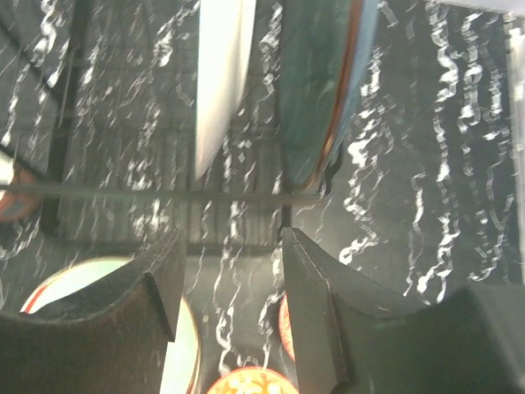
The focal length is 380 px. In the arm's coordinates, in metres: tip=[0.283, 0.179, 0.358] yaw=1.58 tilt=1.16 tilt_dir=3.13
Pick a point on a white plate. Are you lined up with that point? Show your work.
White plate: at (88, 270)
Going straight down, the gripper lands at: (221, 279)
Offset right in the image ≈ -0.153 m
Offset up in the image ≈ 0.009 m
Image right, in the arm's axes = (cos(yaw), sin(yaw)) = (cos(1.58), sin(1.58)) = (-0.009, 1.000)
Image up, in the arm's axes = (-sin(yaw), cos(yaw)) = (-1.000, -0.009)
Move = offset right × image right + offset up × image up = -0.153 × (-0.009, 1.000) + 0.009 × (-1.000, -0.009) = (-0.008, -0.153) m
New position = tip + move = (0.283, 0.179) + (-0.008, -0.153) = (0.275, 0.026) m
Distance to move = √((-0.008)² + (-0.153)²) = 0.153 m
Lined up (within 0.02 m)? 0.153 ≥ 0.02, so no
